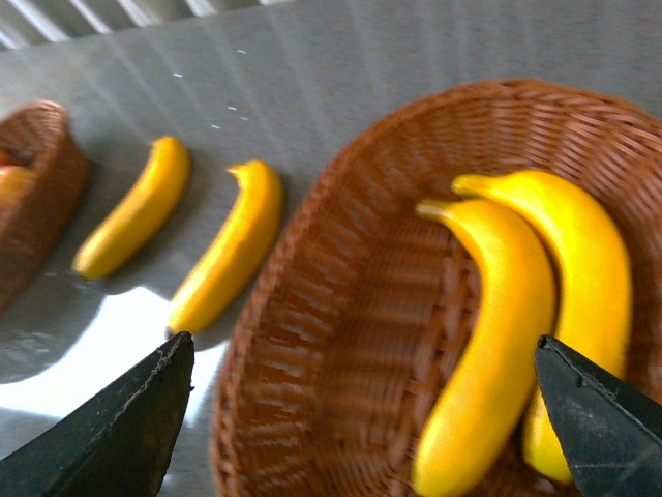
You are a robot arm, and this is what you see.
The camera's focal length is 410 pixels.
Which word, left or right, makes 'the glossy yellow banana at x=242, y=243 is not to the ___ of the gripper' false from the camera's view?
Left
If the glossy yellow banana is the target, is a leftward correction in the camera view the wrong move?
No
